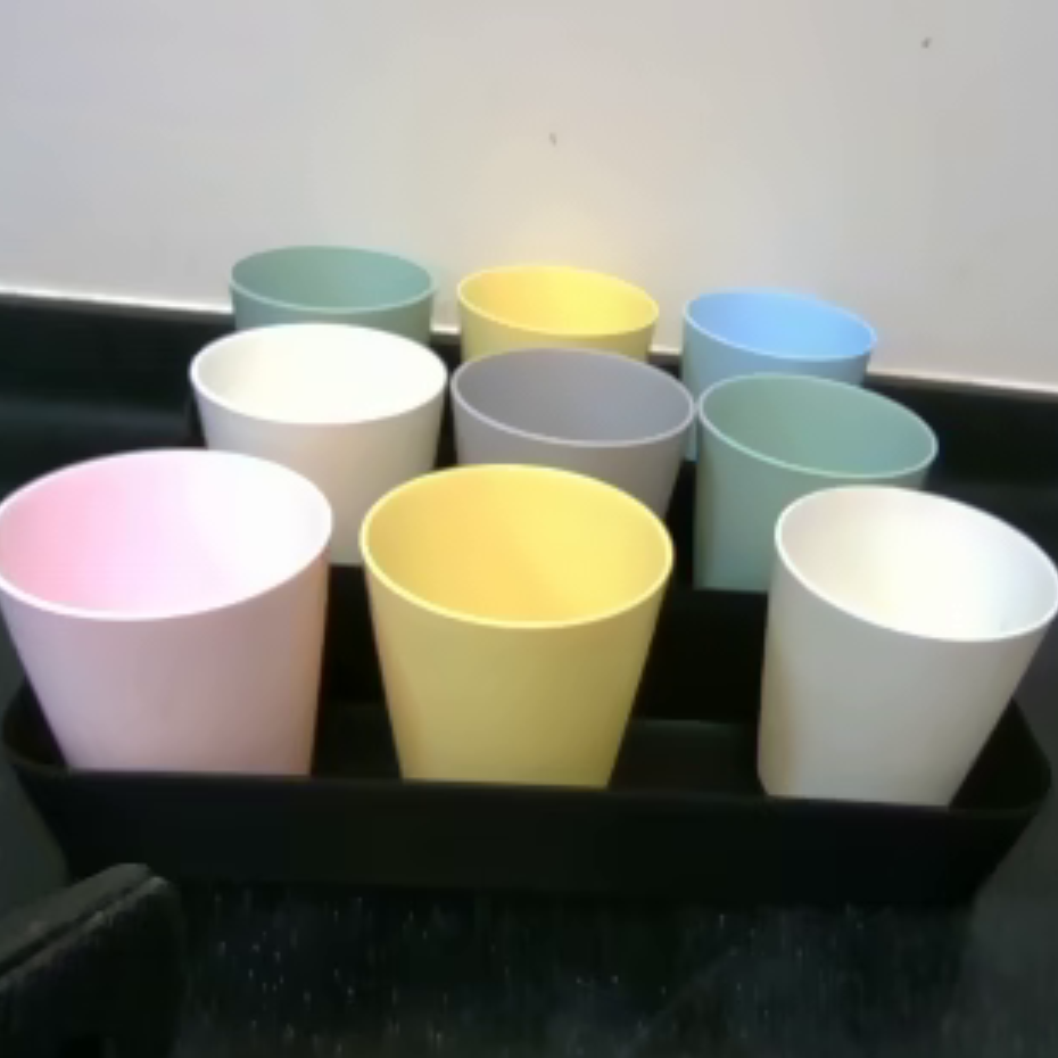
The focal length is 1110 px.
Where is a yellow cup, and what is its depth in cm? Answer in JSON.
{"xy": [517, 551], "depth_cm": 31.8}
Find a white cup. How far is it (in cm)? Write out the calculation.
Position in the image: (919, 595)
Opposite edges: (901, 800), (923, 493)
Apparent size = √((923 − 901)² + (800 − 493)²) = 308 px
Physical size ≈ 9.2 cm
Distance from the camera = focal length × physical size / apparent size = 1110 × 9.2 / 308 = 33.2 cm
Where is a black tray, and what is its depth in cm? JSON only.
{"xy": [684, 834], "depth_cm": 28.8}
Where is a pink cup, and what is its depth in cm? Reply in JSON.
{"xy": [151, 551], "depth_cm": 28.9}
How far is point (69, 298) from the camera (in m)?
0.511
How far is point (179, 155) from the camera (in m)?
0.480
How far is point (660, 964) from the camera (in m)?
0.289
